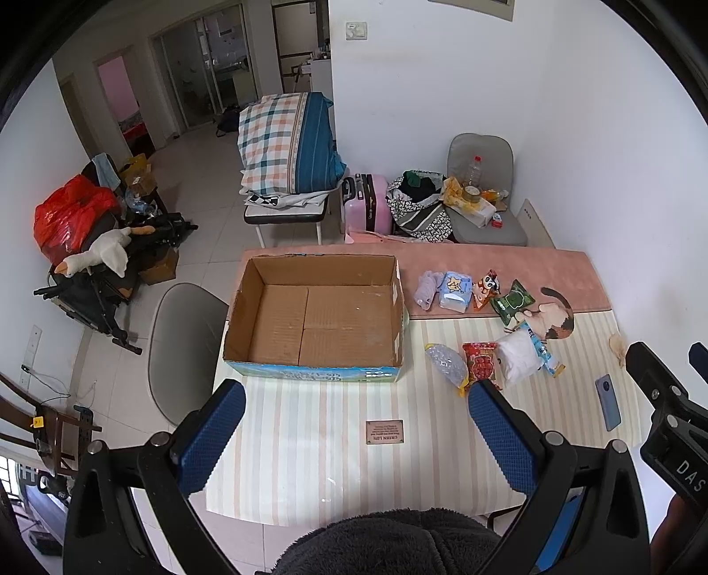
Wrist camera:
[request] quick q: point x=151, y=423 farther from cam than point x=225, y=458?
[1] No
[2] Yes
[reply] 2
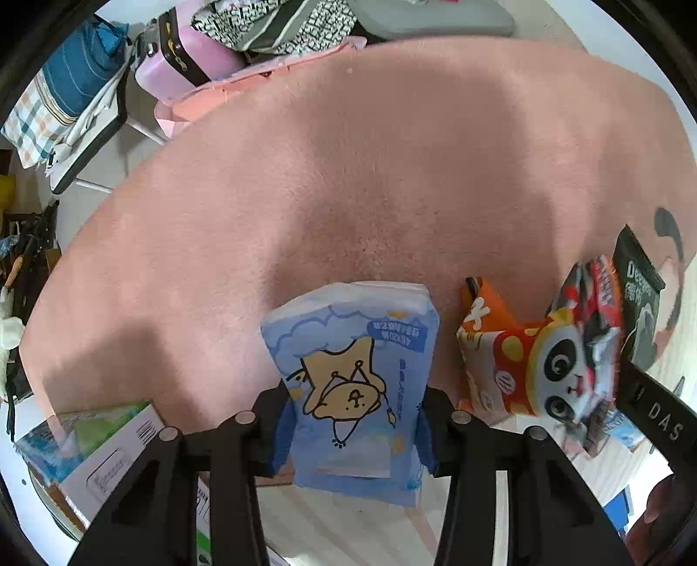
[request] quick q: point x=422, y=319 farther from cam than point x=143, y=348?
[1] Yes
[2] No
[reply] 2
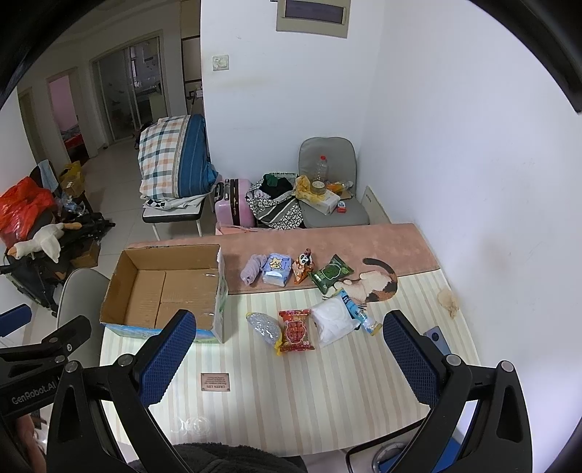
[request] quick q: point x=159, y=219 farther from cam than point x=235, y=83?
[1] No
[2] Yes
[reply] 2
